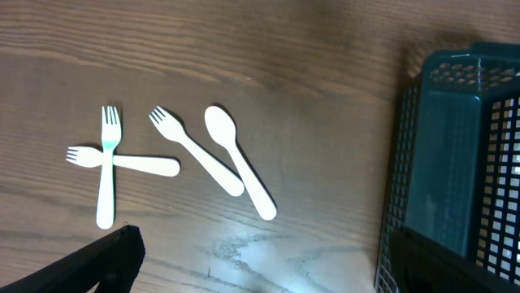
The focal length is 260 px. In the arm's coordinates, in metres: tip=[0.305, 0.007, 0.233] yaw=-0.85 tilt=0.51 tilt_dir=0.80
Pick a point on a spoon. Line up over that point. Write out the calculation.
Spoon: at (252, 183)
Going straight down, the gripper lands at: (269, 183)
Gap right in the image: about -0.022 m
Gap up in the image: about 0.001 m
Image right, in the arm's axes = (cos(yaw), sin(yaw)) = (cos(-0.85), sin(-0.85)) = (0.660, -0.751)
Image up, in the arm's axes = (-sin(yaw), cos(yaw)) = (0.751, 0.660)
Move = gap right * image right + gap up * image up = -0.022 * (0.660, -0.751) + 0.001 * (0.751, 0.660) = (-0.014, 0.017) m
New position = tip + move = (0.305, 0.007) + (-0.014, 0.017) = (0.291, 0.024) m
Distance to move = sqrt((-0.014)^2 + 0.017^2) = 0.022 m
Lined up before the move (within 0.02 m)? 0.022 >= 0.02, so no
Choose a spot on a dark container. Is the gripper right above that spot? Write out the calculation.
Dark container: at (455, 163)
Going straight down, the gripper lands at: (269, 183)
Gap right in the image: about 0.230 m
Gap up in the image: about 0.028 m
Image right, in the arm's axes = (cos(yaw), sin(yaw)) = (cos(-0.85), sin(-0.85)) = (0.660, -0.751)
Image up, in the arm's axes = (-sin(yaw), cos(yaw)) = (0.751, 0.660)
Move = gap right * image right + gap up * image up = 0.230 * (0.660, -0.751) + 0.028 * (0.751, 0.660) = (0.173, -0.154) m
New position = tip + move = (0.305, 0.007) + (0.173, -0.154) = (0.478, -0.147) m
Distance to move = sqrt(0.173^2 + (-0.154)^2) = 0.232 m
Lined up (within 0.02 m)? 0.232 >= 0.02, so no
